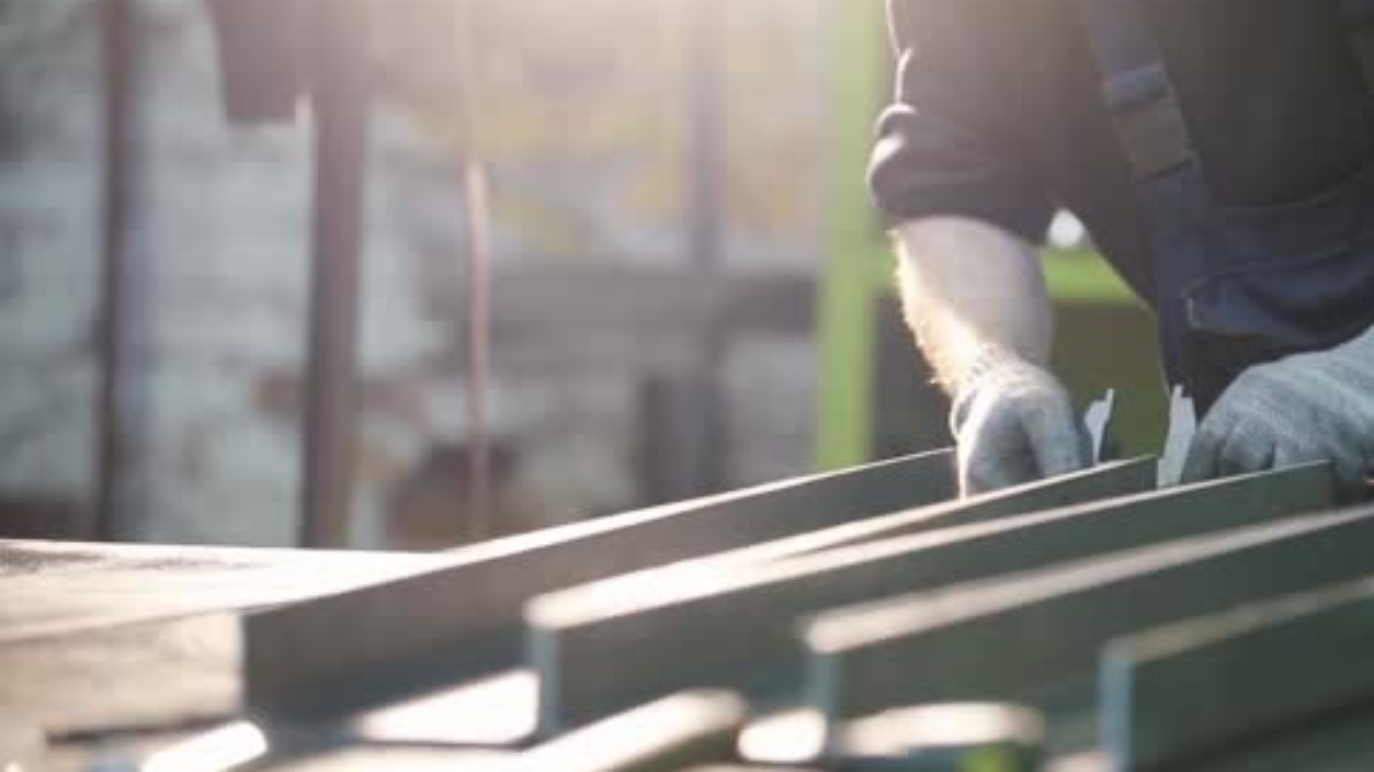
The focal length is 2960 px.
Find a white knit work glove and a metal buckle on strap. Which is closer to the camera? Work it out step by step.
White knit work glove: pixel (1338, 404), depth ≈ 182.5 cm
Metal buckle on strap: pixel (1148, 120), depth ≈ 209.9 cm
Compare the depths: 182.5 < 209.9
Answer: white knit work glove
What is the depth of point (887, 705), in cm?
128.3
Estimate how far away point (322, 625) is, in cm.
144.8
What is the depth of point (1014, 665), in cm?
133.2
